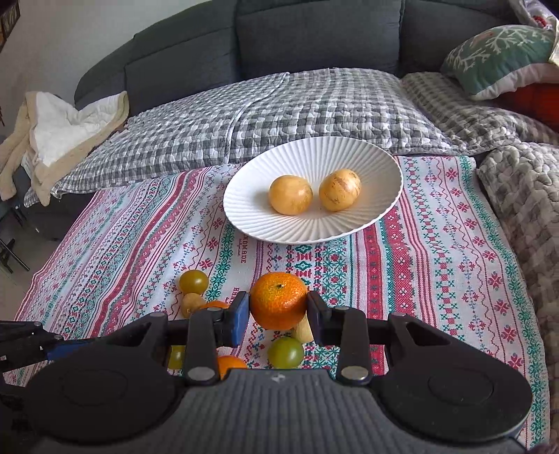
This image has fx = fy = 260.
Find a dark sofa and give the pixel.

(314, 35)

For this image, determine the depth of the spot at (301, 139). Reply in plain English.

Relative to the camera, the spot at (301, 139) sits at a depth of 37.2 cm.

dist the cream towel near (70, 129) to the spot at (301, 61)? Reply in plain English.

In the real scene, the cream towel near (70, 129) and the spot at (301, 61) are separated by 112.9 cm, point to point.

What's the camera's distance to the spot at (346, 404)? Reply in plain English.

Relative to the camera, the spot at (346, 404) sits at a depth of 4.7 cm.

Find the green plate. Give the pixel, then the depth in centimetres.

I'd need a view that shows the green plate, and this one doesn't.

